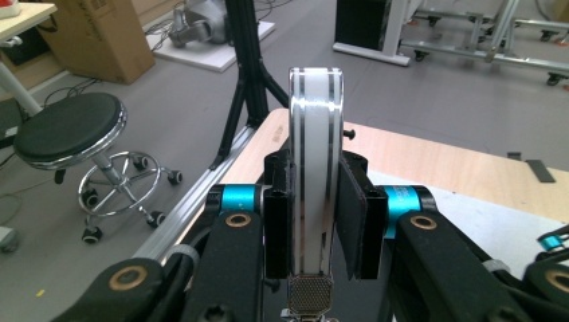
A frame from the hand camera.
Query: Checking: how far is pixel column 365, row 94 from my camera right now (centimetres)?
Result: 165 centimetres.
Query: In three-dimensional space, how far apart are pixel column 365, row 94 and pixel column 54, row 271 (centimetres)?
Result: 162 centimetres.
Query: Pixel column 440, row 103 is how far from the camera (centimetres)?
Result: 155 centimetres.
Query: Let me know the depth of pixel column 118, row 291. (Unit: centimetres)
Result: 5 centimetres.
Query: From the camera, how far is pixel column 298, row 23 (centimetres)?
Result: 235 centimetres.
